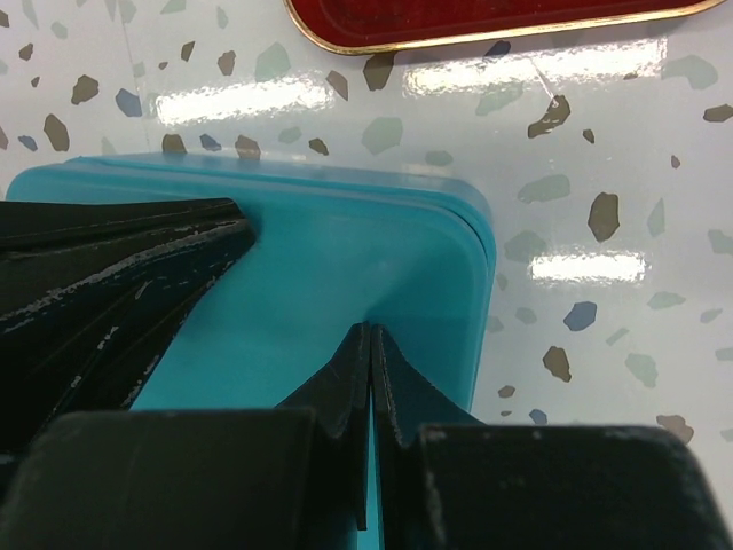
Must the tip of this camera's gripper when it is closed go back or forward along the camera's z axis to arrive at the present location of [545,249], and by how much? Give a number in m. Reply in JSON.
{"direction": "forward", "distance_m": 0.049}

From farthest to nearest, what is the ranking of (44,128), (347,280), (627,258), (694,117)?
(44,128), (627,258), (694,117), (347,280)

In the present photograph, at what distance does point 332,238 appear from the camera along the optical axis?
0.141 m

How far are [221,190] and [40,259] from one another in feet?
0.205

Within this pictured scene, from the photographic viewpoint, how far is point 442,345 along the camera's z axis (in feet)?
0.470

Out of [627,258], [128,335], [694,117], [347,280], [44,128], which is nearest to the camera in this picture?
[128,335]

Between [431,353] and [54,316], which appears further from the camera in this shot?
[431,353]

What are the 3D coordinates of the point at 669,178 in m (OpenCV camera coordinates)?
(0.118, -0.042, 0.179)

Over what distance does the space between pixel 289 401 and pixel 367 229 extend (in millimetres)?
67

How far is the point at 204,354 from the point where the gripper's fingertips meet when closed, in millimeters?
65

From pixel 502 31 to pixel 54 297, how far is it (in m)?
0.164

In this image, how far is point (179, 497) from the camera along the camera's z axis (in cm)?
3.0

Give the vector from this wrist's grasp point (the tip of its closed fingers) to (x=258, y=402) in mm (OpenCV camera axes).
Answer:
(-42, 27, 19)

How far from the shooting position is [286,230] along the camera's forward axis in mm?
144

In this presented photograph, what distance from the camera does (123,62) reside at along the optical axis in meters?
0.216

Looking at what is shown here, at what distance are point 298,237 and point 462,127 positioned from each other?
93 mm

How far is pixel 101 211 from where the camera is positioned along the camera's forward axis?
110 millimetres

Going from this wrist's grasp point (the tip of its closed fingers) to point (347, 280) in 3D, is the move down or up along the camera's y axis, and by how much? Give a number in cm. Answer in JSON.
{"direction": "up", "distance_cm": 1.8}

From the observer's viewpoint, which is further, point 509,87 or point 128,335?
point 509,87

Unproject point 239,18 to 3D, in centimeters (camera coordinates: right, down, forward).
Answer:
(-6.0, -11.6, 19.7)

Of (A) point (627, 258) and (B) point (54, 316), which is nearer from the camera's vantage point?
(B) point (54, 316)

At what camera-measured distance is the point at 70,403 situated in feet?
0.357

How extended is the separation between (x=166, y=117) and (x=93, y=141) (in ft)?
0.156

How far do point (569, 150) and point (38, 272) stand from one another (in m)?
0.183

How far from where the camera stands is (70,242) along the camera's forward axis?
0.100 m

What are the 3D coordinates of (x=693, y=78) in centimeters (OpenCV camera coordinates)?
(11.9, -7.6, 16.7)

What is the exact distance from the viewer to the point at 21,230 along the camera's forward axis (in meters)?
0.094
